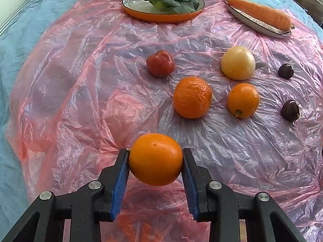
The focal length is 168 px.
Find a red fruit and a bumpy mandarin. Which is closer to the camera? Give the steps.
Red fruit: at (160, 62), depth ≈ 19.0 cm
Bumpy mandarin: at (192, 97), depth ≈ 16.1 cm
Comparison: 16.1 < 19.0
Closer to the camera: bumpy mandarin
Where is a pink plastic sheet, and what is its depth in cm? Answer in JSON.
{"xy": [76, 95], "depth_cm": 16.1}
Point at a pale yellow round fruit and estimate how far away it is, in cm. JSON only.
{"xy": [237, 62], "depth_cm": 19.5}
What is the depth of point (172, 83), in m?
0.20
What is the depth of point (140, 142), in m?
0.11
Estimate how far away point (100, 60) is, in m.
0.20
